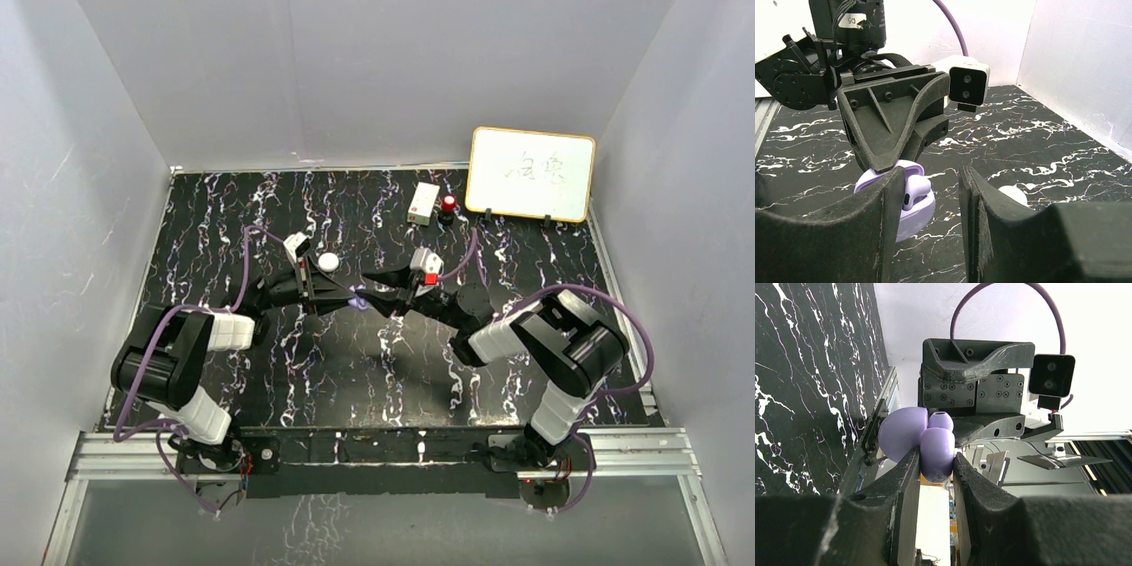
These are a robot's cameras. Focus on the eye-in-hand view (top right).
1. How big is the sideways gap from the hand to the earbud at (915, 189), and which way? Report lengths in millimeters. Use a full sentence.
To be in line with the earbud at (915, 189), the fingertips should slide 11 millimeters to the left.
